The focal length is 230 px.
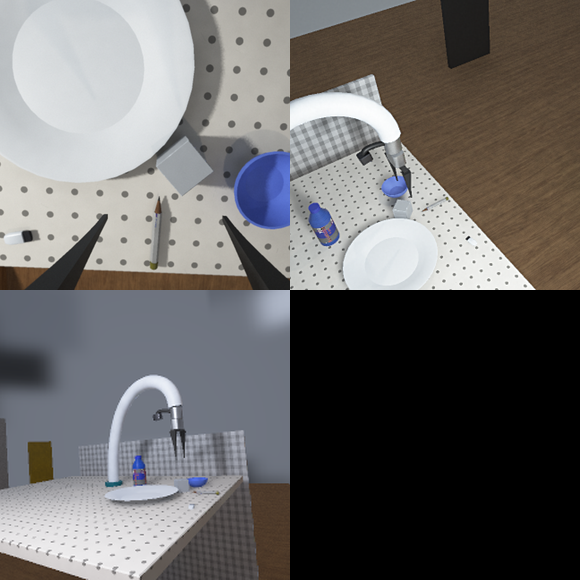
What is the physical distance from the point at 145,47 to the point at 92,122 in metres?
0.106

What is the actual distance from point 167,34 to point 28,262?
1.114 feet

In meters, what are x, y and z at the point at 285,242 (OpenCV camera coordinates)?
(0.187, 0.130, 0.291)

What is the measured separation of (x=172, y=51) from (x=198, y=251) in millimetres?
253

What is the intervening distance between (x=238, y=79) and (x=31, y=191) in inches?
11.47

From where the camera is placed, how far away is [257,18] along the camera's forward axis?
25.2cm

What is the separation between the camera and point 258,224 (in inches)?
10.17

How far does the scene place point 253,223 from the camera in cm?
25.8

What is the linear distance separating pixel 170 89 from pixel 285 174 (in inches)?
6.95

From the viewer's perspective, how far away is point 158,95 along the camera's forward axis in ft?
0.867

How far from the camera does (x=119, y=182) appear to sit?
0.971 ft

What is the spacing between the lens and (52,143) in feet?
0.934

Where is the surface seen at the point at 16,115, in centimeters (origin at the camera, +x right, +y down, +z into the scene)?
(-14.9, -3.4, 28.4)

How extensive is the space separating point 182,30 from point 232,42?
0.209 ft

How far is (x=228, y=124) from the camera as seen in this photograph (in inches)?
10.76

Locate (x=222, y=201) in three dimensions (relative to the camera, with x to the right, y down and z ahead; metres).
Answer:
(0.100, 0.073, 0.289)

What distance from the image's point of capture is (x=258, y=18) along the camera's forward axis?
25.2cm

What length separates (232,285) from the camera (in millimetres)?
1136
